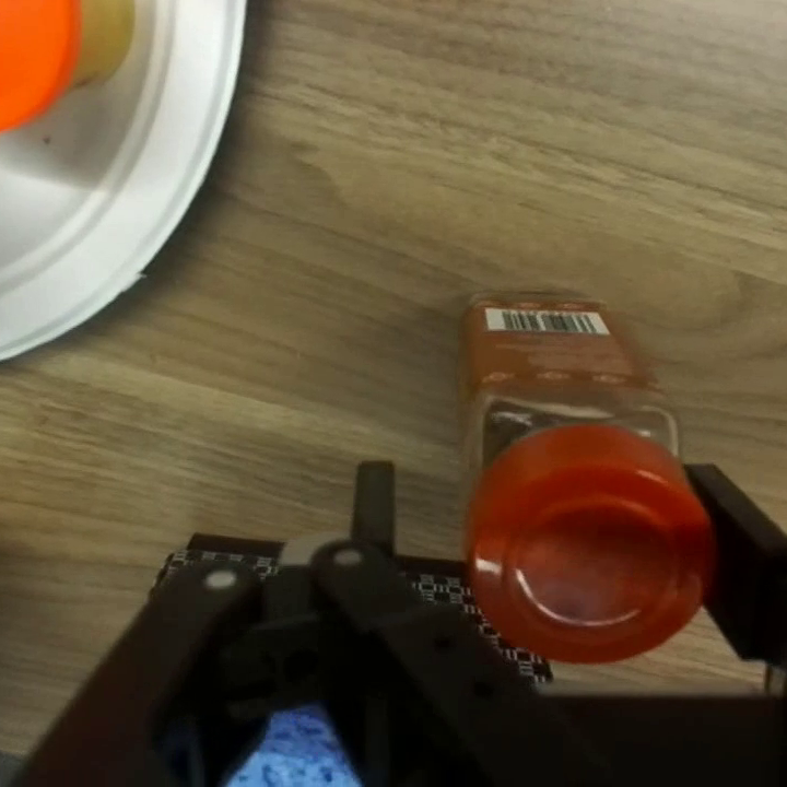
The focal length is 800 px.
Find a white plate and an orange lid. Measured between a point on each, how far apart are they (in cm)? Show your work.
White plate: at (89, 176), depth ≈ 21.2 cm
Orange lid: at (589, 561), depth ≈ 13.4 cm
Gap in the image plane ≈ 14.2 cm
Depth gap = 21.2 - 13.4 = 7.8 cm
Total distance = √(gap in the image plane² + depth gap²) = √(14.2² + 7.8²) = 16.2 cm
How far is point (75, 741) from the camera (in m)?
0.086
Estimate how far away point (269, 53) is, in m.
0.208
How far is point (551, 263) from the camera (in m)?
0.229
